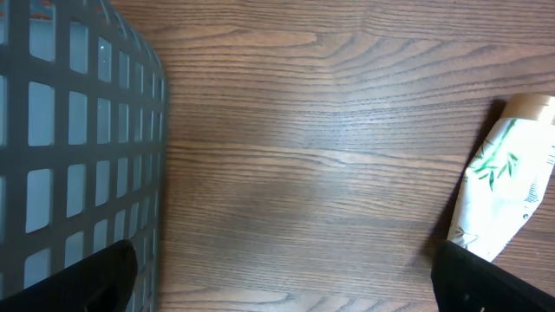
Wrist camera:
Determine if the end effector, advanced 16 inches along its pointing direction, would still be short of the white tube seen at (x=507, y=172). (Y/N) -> N
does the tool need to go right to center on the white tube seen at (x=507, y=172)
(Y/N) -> Y
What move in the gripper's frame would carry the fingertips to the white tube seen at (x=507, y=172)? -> right 8.6 inches, down 2.3 inches, forward 6.4 inches
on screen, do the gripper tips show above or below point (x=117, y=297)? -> above
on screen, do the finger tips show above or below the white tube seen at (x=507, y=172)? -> below
